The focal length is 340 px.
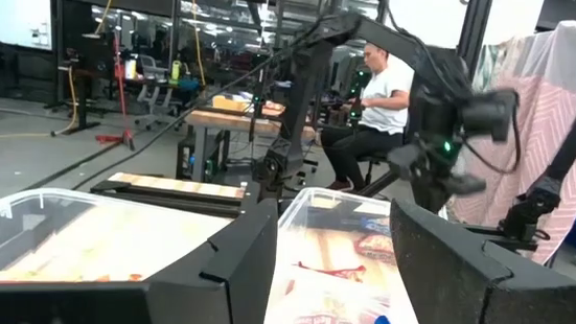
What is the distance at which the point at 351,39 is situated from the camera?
60.6cm

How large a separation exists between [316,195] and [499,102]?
31.4 centimetres

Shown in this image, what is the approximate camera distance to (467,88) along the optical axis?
1.685ft

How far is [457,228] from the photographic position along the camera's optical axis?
0.263 ft

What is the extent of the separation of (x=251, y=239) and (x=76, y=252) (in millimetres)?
453

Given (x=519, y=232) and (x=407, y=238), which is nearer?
(x=407, y=238)

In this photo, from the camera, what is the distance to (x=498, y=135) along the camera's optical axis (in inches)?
19.68

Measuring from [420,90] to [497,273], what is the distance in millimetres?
537

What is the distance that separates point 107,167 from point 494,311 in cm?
356.1

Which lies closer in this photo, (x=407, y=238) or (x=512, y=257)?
(x=512, y=257)

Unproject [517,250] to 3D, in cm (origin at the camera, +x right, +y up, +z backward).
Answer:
(57.1, -21.9, -81.2)

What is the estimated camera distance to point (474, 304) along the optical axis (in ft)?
0.204

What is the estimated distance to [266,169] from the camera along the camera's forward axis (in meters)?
0.710

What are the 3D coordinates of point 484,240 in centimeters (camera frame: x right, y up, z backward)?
(4.4, -1.8, -7.4)

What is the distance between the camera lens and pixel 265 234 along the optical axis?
0.085 m

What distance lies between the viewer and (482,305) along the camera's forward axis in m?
0.059

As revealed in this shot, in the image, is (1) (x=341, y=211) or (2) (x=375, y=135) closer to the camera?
(1) (x=341, y=211)

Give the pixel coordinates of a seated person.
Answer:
(376, 111)
